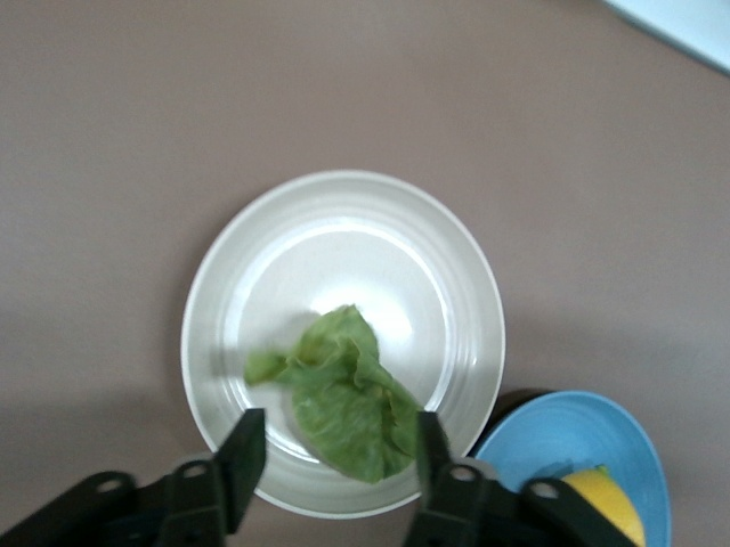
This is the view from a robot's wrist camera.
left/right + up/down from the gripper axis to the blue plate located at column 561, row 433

Go 14.8 cm right and 6.2 cm down.

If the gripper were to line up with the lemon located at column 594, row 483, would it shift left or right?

The lemon located at column 594, row 483? right.

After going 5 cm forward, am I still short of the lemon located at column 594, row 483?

Yes

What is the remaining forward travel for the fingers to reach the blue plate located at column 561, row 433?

About 14.5 cm along the axis.

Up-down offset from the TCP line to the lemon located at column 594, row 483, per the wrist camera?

About 8.0 cm down.

